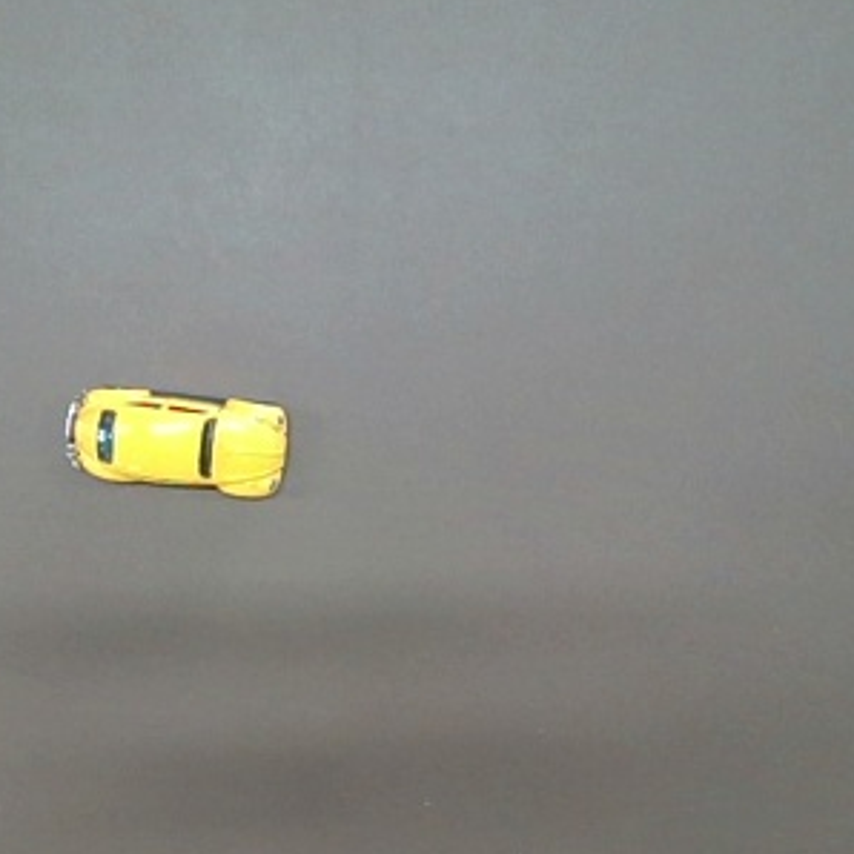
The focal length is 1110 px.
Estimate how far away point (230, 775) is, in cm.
60.8
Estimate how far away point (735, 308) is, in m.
0.55
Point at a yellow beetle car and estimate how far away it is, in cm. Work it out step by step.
Pixel: (124, 434)
Edge pixels: (68, 428), (284, 453)
Span in the image = sqrt((284 - 68)^2 + (453 - 428)^2) = 217 px
True span ≈ 10.7 cm
Distance from the camera = focal length * true span / span in the image = 1110 * 10.7 / 217 = 54.7 cm
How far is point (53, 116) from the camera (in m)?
0.54
